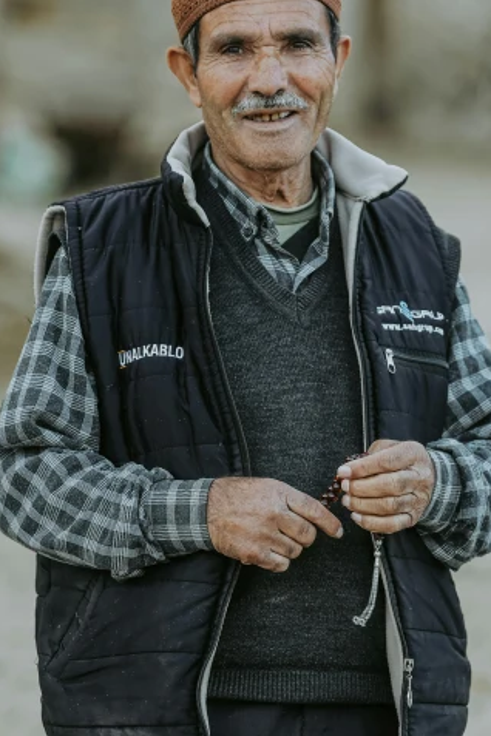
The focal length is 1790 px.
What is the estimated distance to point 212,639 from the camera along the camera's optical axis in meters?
2.31

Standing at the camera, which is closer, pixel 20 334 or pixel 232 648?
pixel 232 648

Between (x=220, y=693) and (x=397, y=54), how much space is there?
50.9 feet

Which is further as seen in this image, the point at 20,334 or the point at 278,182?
the point at 20,334

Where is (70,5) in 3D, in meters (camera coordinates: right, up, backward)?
(-1.41, 2.92, -14.29)

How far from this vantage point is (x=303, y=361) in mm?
2475

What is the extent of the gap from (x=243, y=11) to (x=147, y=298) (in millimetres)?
424

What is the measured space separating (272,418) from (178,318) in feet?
0.62

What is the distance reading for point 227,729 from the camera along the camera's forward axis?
2.40m

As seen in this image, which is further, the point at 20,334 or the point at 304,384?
the point at 20,334

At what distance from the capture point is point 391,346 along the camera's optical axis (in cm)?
247

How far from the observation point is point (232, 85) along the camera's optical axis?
2486 millimetres

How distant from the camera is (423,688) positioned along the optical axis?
238 centimetres

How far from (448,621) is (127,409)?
1.73ft

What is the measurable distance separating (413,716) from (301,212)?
74 centimetres

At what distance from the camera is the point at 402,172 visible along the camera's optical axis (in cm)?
256

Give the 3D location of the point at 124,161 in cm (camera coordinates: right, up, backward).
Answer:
(-92, 157, -1353)

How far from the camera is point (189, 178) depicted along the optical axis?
8.24 ft

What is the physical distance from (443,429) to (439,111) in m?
15.0

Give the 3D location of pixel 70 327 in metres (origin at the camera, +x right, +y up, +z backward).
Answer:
(-0.24, 0.05, -2.45)

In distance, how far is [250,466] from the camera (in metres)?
2.40
